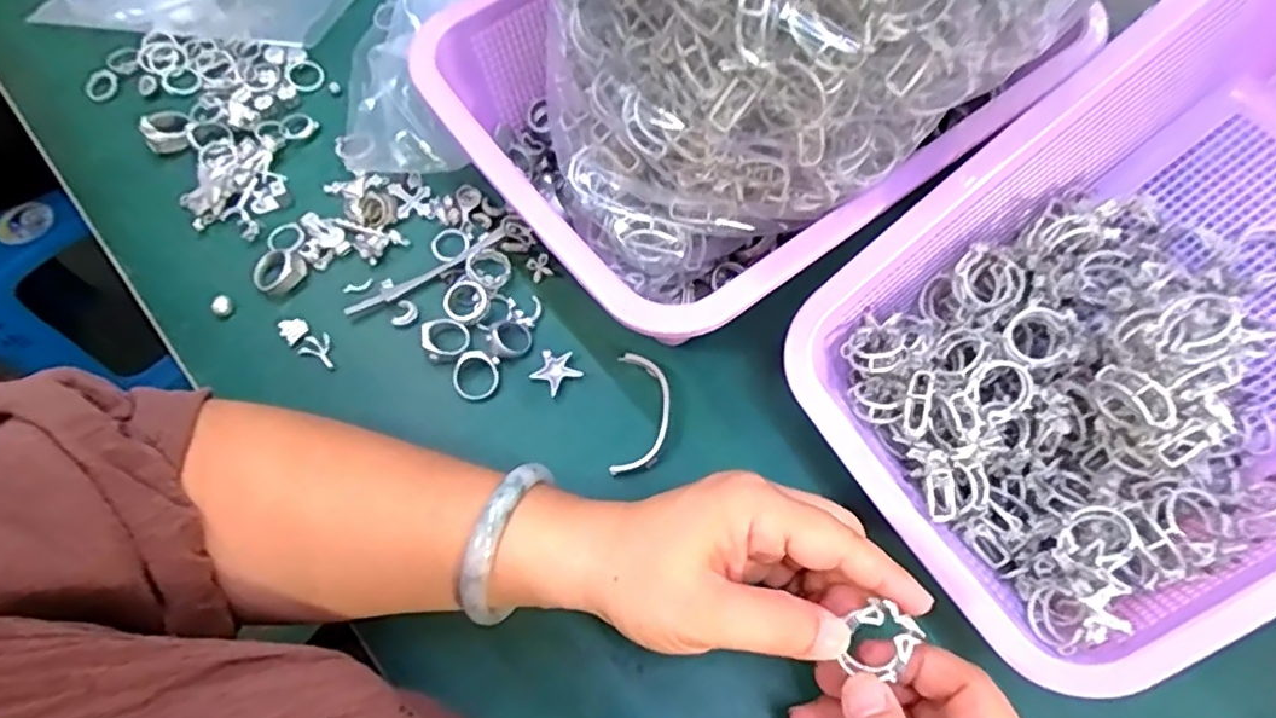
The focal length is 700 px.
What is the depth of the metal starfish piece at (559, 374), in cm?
36.5
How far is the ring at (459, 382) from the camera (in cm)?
36.2
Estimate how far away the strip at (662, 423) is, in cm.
35.4
